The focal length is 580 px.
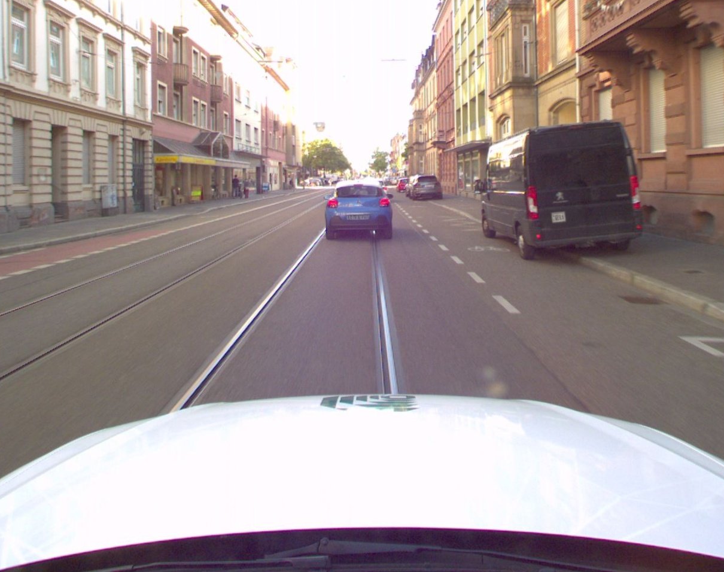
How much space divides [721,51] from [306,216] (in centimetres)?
1584

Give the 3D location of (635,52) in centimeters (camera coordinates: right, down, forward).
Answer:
(596, -502, 1200)

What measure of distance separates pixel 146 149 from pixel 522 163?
23.3m

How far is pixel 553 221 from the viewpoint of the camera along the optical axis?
1050cm

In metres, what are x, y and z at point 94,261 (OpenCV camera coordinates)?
(-5.29, -0.53, 11.50)

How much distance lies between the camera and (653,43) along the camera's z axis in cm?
1173

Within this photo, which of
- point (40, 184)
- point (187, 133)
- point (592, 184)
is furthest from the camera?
point (187, 133)

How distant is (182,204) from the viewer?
34.4 metres

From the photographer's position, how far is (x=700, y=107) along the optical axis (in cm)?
1157

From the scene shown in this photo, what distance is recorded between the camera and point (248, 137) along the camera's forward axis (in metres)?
52.9

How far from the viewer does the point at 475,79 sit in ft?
111

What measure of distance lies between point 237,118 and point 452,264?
41.4 metres

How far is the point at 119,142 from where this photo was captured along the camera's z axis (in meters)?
25.3

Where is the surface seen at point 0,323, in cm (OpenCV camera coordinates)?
(-394, 37, 648)

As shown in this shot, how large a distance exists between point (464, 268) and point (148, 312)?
521 centimetres

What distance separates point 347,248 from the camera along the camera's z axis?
1271 cm

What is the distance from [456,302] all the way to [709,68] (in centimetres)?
840

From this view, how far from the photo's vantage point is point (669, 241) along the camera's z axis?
39.0 ft

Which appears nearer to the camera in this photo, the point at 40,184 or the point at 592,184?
the point at 592,184

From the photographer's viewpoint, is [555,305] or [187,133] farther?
[187,133]

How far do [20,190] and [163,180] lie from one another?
46.0 feet

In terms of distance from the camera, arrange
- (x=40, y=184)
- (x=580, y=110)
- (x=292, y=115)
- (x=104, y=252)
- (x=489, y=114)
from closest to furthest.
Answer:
(x=104, y=252)
(x=580, y=110)
(x=40, y=184)
(x=489, y=114)
(x=292, y=115)

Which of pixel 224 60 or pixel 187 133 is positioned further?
pixel 224 60
